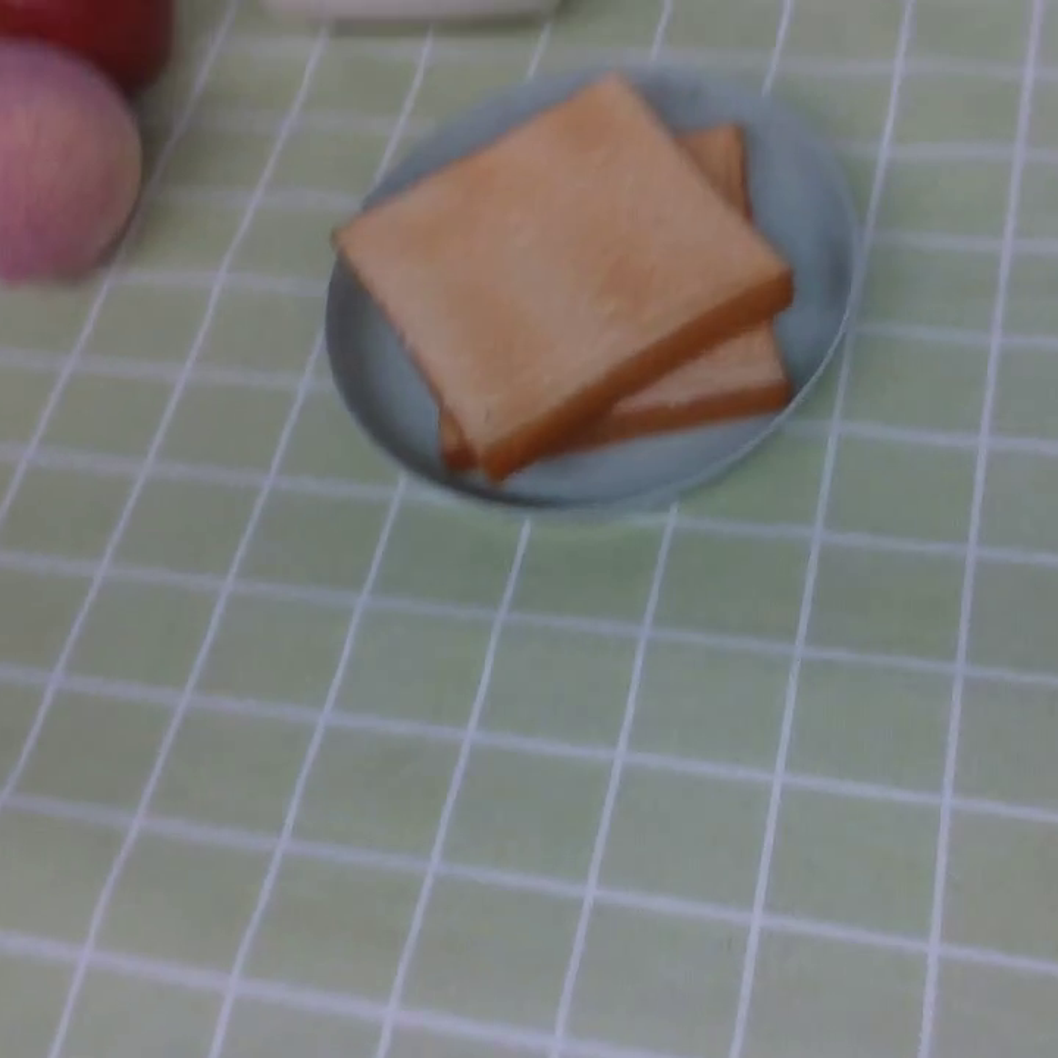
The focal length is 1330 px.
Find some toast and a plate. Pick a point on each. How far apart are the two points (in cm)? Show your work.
Toast: pixel (563, 266), depth ≈ 44.8 cm
Plate: pixel (635, 475), depth ≈ 44.1 cm
Difference in the image plane ≈ 7.5 cm
Depth difference = 44.8 - 44.1 = 0.7 cm
Straight-line distance = √(difference in the image plane² + depth difference²) = √(7.5² + 0.7²) = 7.5 cm
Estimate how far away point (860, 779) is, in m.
0.382
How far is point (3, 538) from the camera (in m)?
0.482
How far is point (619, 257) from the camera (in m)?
0.444
